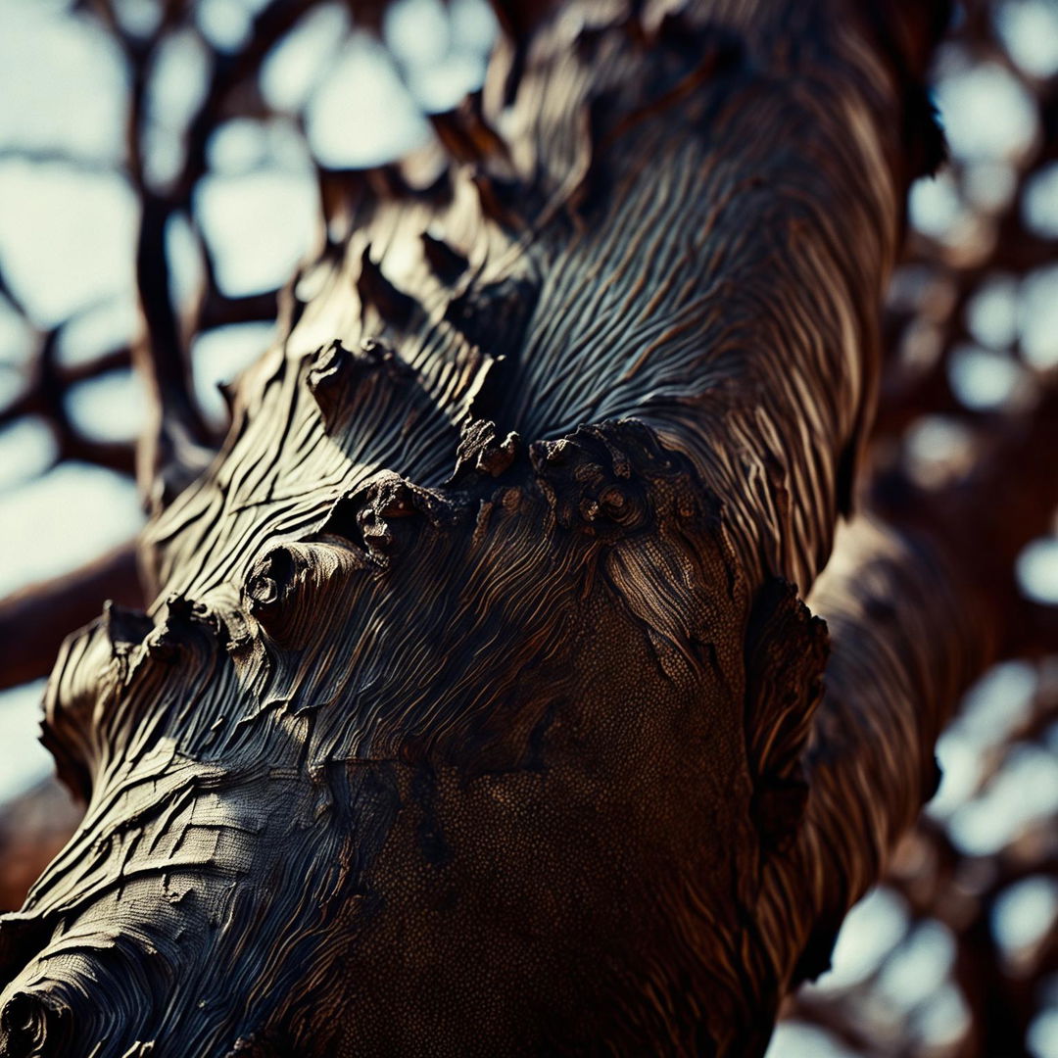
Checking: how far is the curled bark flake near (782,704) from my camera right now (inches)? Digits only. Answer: 30.6
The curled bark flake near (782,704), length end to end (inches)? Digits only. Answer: 3.9
